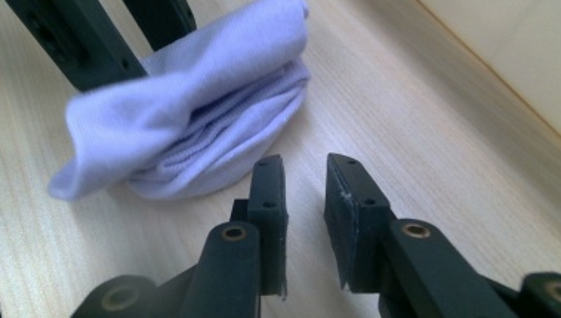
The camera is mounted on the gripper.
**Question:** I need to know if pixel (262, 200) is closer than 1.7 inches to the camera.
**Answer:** No

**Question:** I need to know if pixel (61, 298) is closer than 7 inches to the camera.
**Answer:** Yes

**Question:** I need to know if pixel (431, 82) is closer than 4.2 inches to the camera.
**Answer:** No

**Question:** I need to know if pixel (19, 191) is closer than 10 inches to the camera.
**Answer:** Yes

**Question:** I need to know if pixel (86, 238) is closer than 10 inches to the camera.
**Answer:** Yes

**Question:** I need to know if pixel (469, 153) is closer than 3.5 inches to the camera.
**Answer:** No

